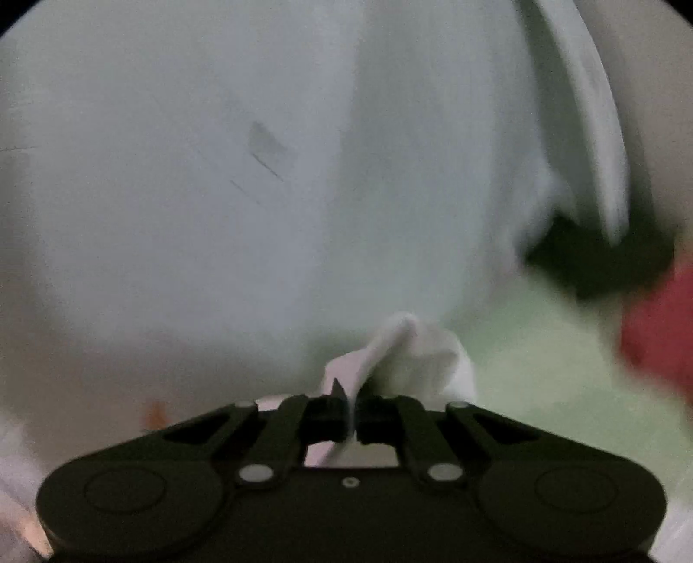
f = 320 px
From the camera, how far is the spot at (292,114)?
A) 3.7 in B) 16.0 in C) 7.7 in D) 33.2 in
C)
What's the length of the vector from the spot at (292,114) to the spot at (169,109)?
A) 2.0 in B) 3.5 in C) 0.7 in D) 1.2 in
B)
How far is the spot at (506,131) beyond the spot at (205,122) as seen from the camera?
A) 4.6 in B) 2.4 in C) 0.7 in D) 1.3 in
A)
